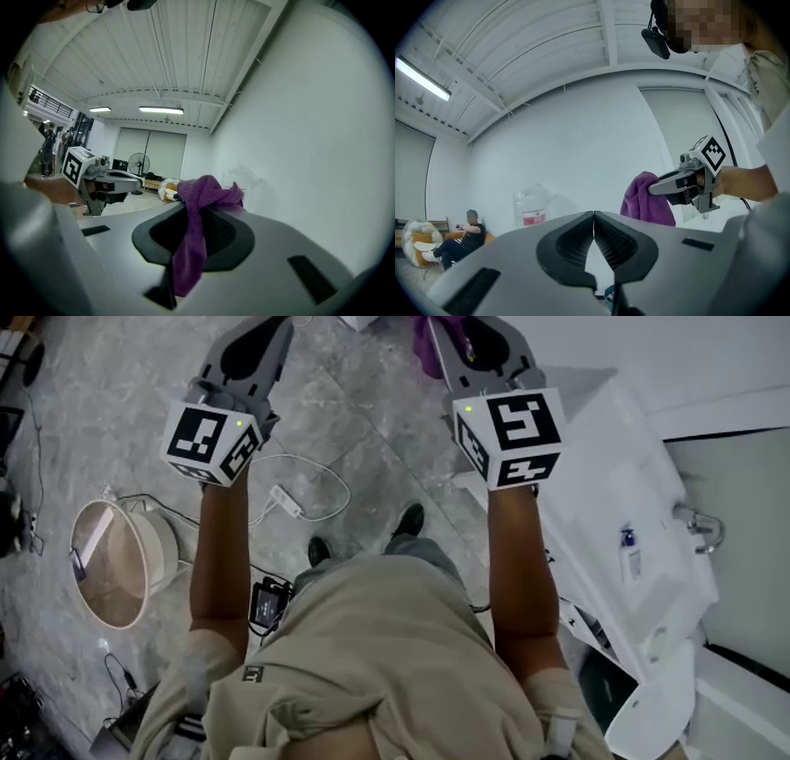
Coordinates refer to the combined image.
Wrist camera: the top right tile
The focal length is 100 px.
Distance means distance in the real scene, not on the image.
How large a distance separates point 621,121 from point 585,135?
1.346 feet

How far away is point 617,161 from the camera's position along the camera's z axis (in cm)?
88.4

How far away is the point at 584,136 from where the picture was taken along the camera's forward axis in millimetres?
1029

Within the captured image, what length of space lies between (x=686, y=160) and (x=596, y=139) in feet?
2.778

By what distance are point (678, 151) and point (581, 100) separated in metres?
1.330

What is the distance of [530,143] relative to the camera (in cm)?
118.8

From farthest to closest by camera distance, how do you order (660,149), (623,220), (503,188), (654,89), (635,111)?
1. (654,89)
2. (503,188)
3. (635,111)
4. (660,149)
5. (623,220)

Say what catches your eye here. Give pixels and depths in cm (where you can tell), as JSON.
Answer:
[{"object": "white wall", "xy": [579, 144], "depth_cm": 101.7}, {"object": "large clear bottle", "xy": [532, 204]}, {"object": "seated person", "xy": [465, 236]}]

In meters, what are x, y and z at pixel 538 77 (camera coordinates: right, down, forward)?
(-0.815, -1.233, 1.167)

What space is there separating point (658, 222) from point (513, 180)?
1507 mm

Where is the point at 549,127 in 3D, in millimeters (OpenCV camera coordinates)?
(-550, -396, 1182)

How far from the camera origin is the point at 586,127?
1055 mm

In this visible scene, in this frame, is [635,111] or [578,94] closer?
[635,111]

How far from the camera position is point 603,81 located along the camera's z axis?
123.4 cm

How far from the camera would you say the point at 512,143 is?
4.194 feet

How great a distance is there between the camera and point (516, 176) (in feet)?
3.603

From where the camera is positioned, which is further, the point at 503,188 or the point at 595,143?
the point at 503,188

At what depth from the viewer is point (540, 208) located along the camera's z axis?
0.682 m
